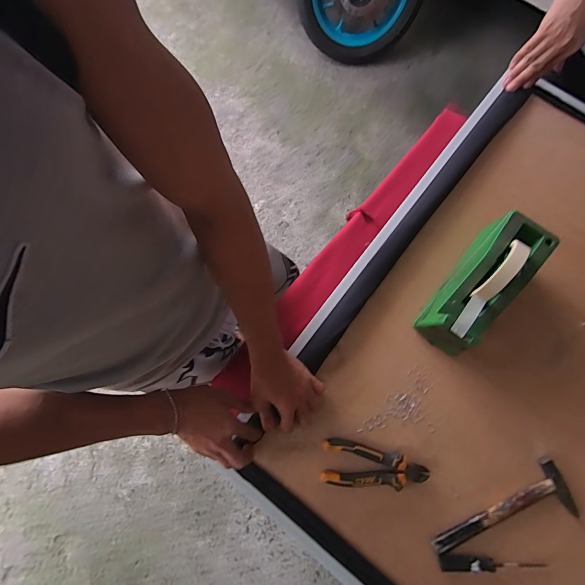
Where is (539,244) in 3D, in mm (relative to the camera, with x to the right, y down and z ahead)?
(335, -65, 449)

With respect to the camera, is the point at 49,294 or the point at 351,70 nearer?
the point at 49,294

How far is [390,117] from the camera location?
1514mm

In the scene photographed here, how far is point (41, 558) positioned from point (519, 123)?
6.407 ft

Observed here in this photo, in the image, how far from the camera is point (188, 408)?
42.1cm

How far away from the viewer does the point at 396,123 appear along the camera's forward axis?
1.501 metres

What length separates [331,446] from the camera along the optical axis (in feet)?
1.592

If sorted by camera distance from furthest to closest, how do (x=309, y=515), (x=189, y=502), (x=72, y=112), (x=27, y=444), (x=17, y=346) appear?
(x=189, y=502) → (x=309, y=515) → (x=27, y=444) → (x=17, y=346) → (x=72, y=112)

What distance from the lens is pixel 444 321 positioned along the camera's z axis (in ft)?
1.458

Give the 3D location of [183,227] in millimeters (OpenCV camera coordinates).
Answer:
(-123, -74, 375)

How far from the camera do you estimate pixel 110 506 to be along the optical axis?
1233 millimetres

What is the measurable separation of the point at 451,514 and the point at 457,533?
0.89 inches

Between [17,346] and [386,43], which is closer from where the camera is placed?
[17,346]

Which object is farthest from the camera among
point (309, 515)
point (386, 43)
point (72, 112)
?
point (386, 43)

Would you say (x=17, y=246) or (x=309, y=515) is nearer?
(x=17, y=246)

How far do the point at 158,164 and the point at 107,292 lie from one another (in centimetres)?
10.5

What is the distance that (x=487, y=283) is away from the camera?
444 millimetres

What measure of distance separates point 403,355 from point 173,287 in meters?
0.364

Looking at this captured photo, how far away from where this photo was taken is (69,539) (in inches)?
48.28

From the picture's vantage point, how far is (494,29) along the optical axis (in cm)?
143.3

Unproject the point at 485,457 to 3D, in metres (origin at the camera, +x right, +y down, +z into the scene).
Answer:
(0.285, 0.243, 0.487)

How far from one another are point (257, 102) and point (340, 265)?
1360 millimetres

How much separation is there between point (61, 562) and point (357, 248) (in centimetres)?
157.1
